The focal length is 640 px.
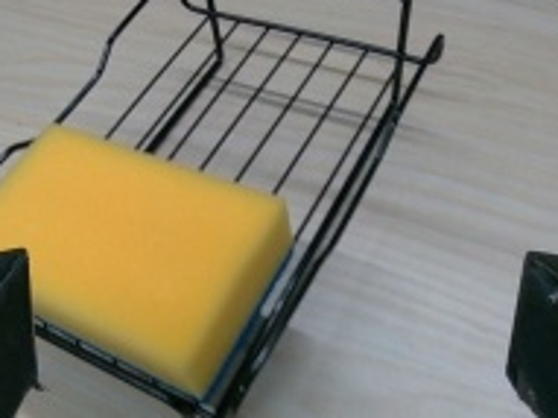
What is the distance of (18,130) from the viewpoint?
1.165 ft

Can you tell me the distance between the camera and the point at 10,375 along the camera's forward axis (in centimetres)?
8.1

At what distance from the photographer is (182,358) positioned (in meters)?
0.188

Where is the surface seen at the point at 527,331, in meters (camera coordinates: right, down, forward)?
(0.036, 0.018, 0.095)

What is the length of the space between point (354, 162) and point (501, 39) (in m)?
0.113

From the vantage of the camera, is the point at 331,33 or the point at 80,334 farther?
the point at 331,33

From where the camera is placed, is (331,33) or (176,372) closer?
(176,372)

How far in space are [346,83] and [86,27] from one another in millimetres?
179

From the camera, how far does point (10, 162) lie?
0.340 m

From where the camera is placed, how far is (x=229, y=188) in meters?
0.222

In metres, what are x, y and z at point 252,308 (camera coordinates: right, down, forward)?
(-0.009, 0.033, 0.212)

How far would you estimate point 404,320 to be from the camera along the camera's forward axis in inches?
10.32

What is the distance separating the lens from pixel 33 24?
1.367 feet

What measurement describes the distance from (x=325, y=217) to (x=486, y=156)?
0.300 feet

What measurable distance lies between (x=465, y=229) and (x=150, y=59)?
209 millimetres

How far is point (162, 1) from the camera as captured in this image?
0.414 meters

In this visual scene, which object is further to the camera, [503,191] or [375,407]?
[503,191]

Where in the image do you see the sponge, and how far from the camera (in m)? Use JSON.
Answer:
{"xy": [124, 247], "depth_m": 0.209}
